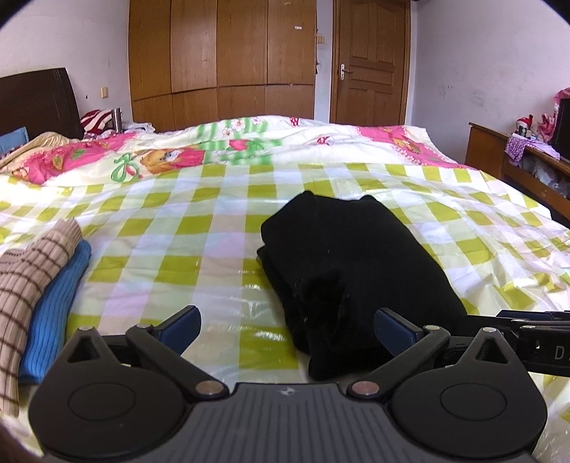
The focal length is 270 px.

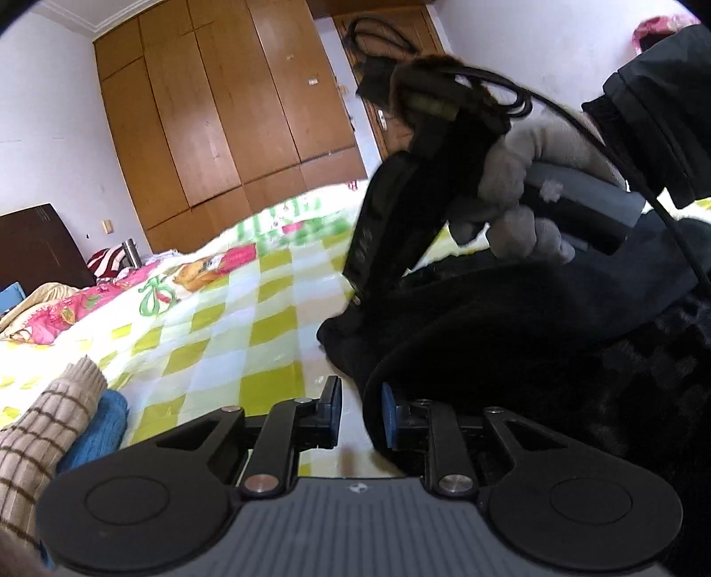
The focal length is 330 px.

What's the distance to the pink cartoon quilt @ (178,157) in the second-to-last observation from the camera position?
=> Around 0.648 metres
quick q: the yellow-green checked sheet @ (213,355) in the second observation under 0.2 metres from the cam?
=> No
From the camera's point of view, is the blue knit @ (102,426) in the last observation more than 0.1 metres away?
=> Yes
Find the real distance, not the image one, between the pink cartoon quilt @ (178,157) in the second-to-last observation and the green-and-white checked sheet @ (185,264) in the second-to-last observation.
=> Around 0.443 metres
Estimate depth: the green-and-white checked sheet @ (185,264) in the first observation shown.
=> Around 0.334 metres
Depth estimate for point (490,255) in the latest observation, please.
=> Around 0.333 metres
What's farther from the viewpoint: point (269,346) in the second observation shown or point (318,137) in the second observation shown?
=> Point (318,137) in the second observation shown
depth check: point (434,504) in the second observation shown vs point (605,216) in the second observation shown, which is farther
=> Point (605,216) in the second observation shown
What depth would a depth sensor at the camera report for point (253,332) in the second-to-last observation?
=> Around 0.258 metres
